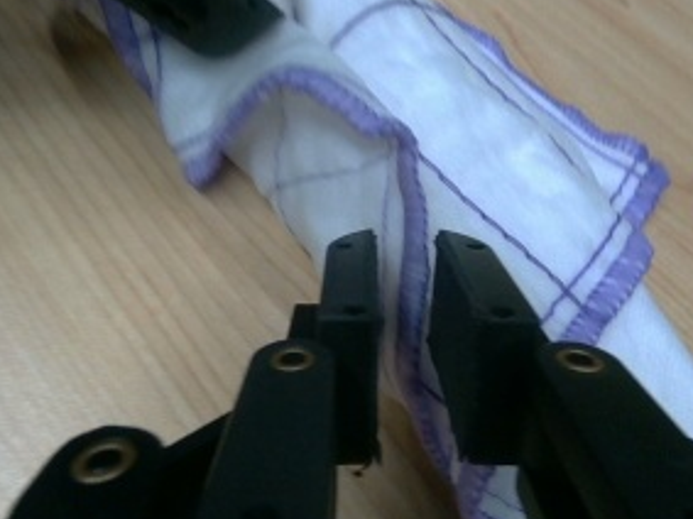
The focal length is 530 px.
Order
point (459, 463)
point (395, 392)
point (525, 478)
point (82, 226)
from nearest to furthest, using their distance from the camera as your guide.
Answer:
1. point (525, 478)
2. point (459, 463)
3. point (395, 392)
4. point (82, 226)

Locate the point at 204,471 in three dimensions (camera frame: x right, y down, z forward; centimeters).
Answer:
(-1.7, 2.6, 6.6)

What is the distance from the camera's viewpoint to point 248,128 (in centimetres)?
14.1

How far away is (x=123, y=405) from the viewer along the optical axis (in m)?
0.123

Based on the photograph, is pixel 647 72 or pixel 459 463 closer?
pixel 459 463

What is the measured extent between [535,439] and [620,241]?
0.195 ft

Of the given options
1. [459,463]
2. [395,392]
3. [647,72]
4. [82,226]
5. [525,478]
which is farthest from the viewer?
[647,72]

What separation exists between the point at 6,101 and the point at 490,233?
0.147 metres

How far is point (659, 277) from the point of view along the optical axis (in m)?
0.158

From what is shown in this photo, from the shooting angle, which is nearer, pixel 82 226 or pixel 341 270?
pixel 341 270

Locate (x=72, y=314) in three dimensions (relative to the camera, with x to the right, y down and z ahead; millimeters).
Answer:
(-68, 14, 132)

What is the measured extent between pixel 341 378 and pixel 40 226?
107mm

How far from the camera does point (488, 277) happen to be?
83 mm

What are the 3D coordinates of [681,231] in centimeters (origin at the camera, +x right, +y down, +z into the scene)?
(10.7, -0.9, 16.8)

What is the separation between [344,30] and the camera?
141mm

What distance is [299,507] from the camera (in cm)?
4.9

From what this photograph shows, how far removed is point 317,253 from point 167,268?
40mm

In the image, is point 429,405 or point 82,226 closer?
point 429,405

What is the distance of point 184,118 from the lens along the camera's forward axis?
14.5 cm

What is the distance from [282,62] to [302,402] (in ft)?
0.274

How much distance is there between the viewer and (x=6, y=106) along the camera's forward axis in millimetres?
158

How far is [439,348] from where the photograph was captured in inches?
3.52

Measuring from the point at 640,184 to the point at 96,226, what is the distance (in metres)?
0.165
